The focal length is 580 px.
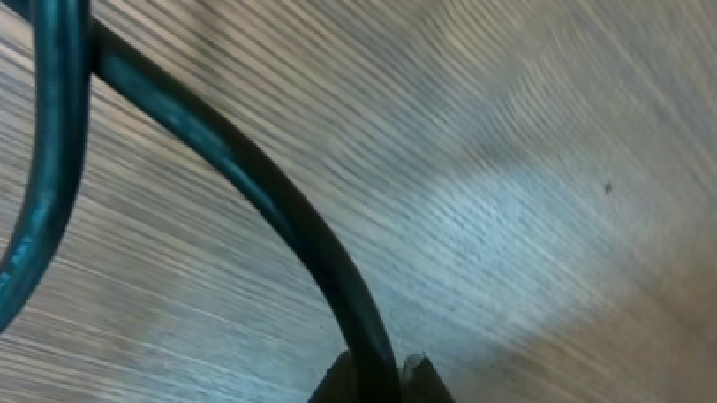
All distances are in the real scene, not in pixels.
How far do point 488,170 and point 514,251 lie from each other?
1.47 inches

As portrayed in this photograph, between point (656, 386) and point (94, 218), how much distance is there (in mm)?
275

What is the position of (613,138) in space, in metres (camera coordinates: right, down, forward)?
(0.091, -0.022, 0.198)

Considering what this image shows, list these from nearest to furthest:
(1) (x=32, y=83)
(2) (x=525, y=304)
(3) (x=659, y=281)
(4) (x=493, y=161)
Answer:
1. (1) (x=32, y=83)
2. (4) (x=493, y=161)
3. (2) (x=525, y=304)
4. (3) (x=659, y=281)

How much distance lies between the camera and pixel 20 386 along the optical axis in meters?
0.152

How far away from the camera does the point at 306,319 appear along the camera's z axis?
179mm

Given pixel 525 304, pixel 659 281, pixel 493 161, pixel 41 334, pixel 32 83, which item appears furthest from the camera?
pixel 659 281

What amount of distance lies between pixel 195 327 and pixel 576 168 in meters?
0.135

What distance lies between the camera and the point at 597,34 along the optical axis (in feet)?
0.573

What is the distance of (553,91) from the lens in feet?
0.583

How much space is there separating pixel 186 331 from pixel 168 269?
2.1 centimetres

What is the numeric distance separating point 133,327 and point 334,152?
7.1 centimetres

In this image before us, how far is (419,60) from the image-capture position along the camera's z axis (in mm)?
155

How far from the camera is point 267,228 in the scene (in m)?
0.160

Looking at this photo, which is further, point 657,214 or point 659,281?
point 659,281

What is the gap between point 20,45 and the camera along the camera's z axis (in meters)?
0.119

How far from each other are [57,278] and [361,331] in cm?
10.0

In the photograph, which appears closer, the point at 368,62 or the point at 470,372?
the point at 368,62

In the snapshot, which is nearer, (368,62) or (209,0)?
(209,0)

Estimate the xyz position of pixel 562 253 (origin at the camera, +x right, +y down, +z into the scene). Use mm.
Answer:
(77, 20, 213)

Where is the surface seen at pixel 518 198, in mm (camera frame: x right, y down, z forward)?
(55, -1, 192)

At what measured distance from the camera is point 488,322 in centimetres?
21.3

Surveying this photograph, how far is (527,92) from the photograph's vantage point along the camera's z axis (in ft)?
0.571
